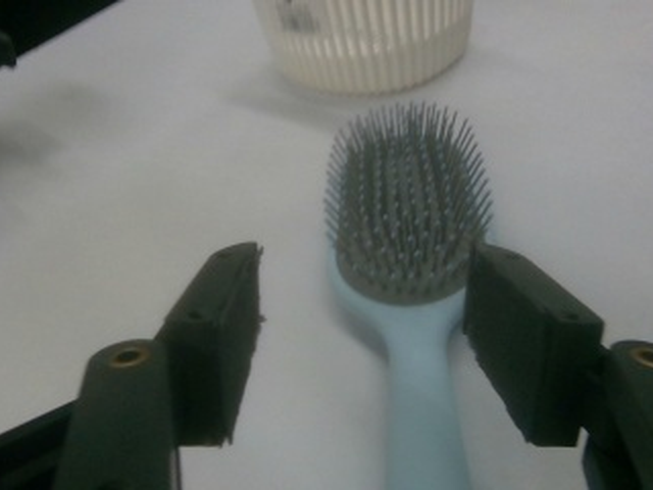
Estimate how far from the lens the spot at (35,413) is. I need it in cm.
19.6 cm
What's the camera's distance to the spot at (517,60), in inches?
11.6 in
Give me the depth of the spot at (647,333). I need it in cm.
16.1 cm
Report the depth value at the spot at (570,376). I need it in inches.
2.8 in
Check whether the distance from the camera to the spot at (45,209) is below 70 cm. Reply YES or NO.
YES
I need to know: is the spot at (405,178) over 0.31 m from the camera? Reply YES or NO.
NO
